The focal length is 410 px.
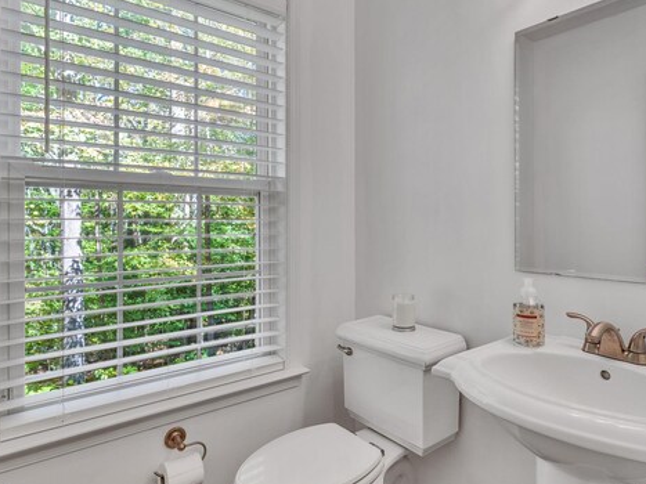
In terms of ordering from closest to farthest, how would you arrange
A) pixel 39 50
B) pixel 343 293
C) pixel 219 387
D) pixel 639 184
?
1. pixel 639 184
2. pixel 39 50
3. pixel 219 387
4. pixel 343 293

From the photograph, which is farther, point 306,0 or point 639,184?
point 306,0

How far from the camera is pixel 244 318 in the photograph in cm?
168

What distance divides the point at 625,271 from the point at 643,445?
0.53 m

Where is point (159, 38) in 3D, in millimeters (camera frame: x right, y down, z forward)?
(-549, -695, 1422)

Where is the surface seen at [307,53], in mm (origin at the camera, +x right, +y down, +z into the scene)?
(-60, -802, 1724)

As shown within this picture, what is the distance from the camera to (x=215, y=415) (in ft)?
5.00

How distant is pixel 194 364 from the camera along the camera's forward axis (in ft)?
5.11

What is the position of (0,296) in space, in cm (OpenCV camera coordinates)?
(-88, 15, 122)

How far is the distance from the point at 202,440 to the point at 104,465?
296mm

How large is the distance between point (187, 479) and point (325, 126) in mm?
1393

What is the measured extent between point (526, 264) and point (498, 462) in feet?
2.14

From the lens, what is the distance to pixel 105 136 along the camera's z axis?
4.46 ft

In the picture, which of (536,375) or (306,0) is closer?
(536,375)

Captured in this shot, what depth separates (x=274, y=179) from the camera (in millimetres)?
1689

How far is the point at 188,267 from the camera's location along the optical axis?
4.96ft

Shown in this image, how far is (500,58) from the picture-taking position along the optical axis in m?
1.28

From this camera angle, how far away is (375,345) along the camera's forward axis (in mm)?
1441

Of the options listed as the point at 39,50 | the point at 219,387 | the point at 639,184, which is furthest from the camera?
the point at 219,387

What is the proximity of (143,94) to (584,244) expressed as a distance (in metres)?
1.45

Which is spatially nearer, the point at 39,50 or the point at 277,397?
the point at 39,50

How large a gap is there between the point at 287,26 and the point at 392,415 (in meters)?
1.54

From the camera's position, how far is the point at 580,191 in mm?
1127
